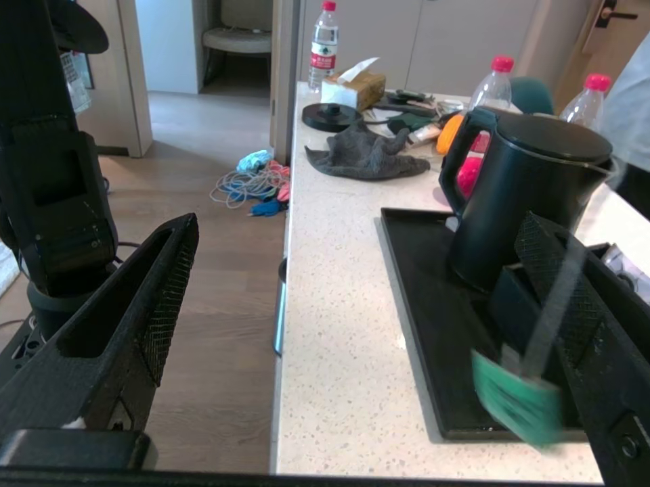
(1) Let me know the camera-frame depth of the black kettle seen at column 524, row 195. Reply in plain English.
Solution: The depth is 18.1 inches.
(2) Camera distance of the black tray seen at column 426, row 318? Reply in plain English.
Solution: Roughly 19.2 inches.
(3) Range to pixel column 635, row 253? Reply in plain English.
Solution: Maybe 24.9 inches.
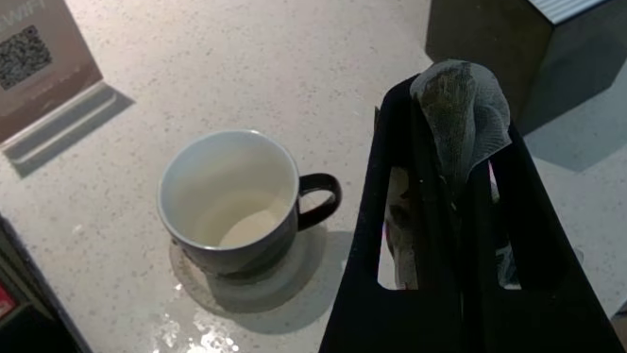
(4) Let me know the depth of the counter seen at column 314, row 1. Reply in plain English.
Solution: The depth is 24.4 inches.
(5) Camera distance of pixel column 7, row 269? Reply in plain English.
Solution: Roughly 16.5 inches.
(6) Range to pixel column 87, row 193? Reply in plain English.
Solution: Maybe 20.6 inches.
